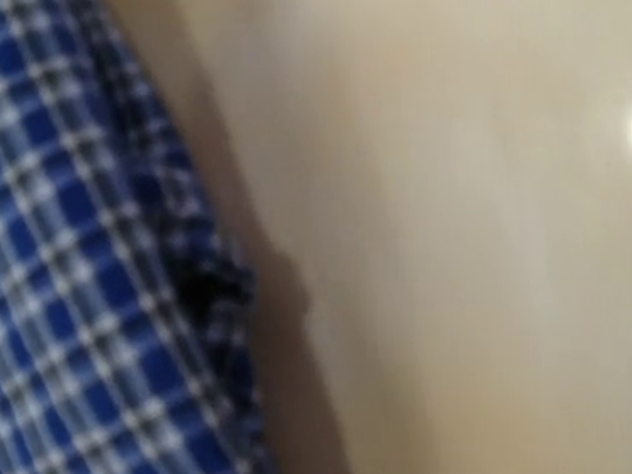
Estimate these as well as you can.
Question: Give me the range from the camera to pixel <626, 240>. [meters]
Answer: around 0.087 m

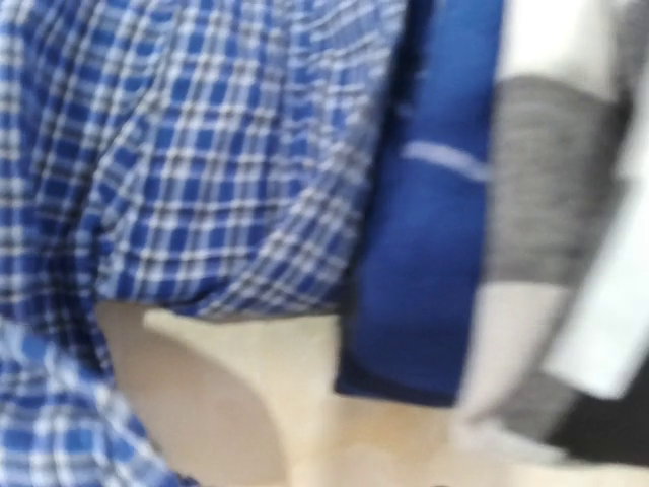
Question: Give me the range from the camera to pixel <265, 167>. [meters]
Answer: around 0.109 m

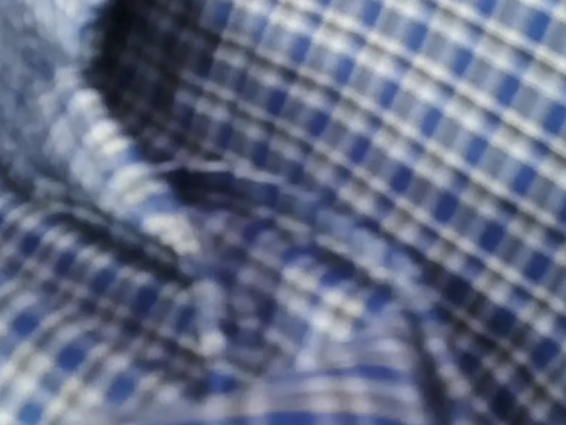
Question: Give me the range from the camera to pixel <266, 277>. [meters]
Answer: around 0.093 m

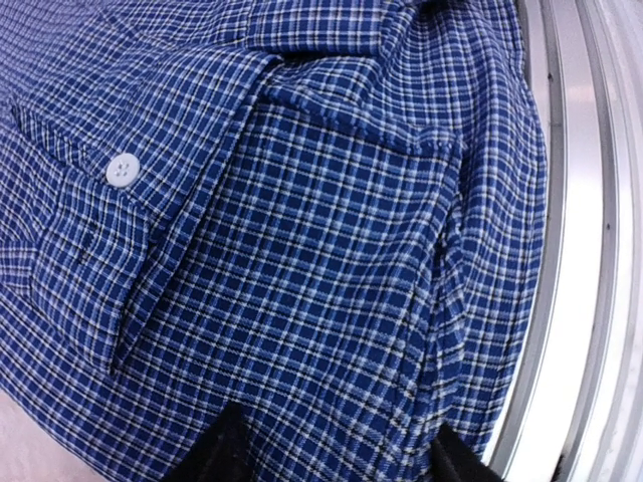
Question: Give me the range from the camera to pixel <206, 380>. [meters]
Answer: around 0.099 m

